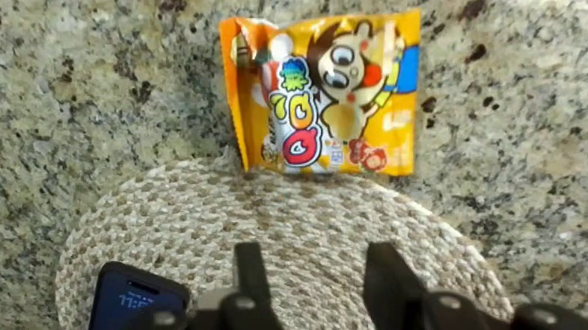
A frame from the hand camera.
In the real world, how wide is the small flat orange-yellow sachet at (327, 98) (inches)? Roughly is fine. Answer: Best guess: 4 inches.
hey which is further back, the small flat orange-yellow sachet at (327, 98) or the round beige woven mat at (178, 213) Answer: The farther one is the round beige woven mat.
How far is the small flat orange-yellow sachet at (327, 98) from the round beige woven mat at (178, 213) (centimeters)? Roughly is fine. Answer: Best guess: 15 centimeters.
